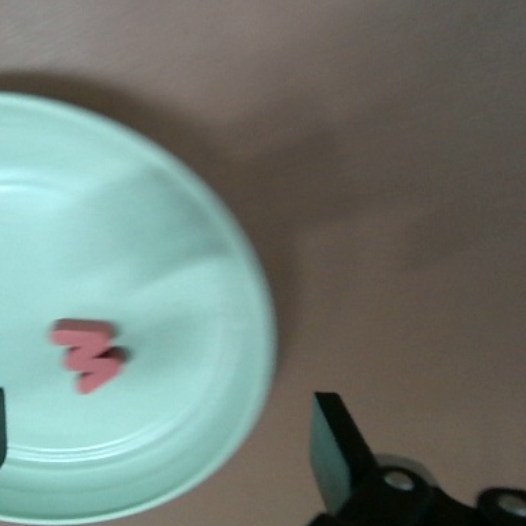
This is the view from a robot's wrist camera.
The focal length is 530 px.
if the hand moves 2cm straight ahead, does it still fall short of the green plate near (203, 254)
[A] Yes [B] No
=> [A]
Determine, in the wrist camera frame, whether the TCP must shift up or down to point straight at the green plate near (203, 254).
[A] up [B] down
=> [A]
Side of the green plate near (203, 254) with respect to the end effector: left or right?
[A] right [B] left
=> [A]
